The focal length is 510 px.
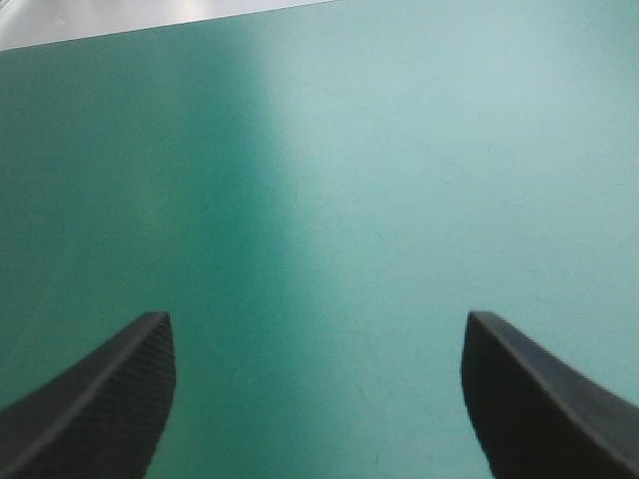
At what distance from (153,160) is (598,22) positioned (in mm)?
450

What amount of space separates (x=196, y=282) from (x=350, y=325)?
0.095m

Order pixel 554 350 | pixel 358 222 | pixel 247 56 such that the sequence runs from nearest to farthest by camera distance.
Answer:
1. pixel 554 350
2. pixel 358 222
3. pixel 247 56

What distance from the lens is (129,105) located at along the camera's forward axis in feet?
1.542

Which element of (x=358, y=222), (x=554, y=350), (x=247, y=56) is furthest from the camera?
(x=247, y=56)

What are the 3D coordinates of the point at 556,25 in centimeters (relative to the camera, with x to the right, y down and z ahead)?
(23.8, -21.6, 50.5)

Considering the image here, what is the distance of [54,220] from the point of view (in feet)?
1.149

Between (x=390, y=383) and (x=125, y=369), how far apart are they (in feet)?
0.529

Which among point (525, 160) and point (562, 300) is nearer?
point (562, 300)

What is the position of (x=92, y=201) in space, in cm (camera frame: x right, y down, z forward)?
(-16.2, -2.8, 36.3)

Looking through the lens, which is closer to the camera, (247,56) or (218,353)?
(218,353)

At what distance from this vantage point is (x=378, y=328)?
0.257 metres

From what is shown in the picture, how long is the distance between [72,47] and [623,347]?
2.063 feet

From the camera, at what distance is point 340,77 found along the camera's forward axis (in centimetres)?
47.0

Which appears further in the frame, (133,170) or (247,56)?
(247,56)

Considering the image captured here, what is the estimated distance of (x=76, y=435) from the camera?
7.7 cm

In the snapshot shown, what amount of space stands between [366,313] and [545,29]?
0.398 m

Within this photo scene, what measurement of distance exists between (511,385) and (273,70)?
0.453 m

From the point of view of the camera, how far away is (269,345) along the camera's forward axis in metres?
0.256

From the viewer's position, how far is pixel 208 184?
364 mm

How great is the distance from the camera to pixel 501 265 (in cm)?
28.0

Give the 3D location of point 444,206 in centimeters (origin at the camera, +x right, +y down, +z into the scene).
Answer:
(7.9, -2.1, 32.1)

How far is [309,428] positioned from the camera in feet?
0.733
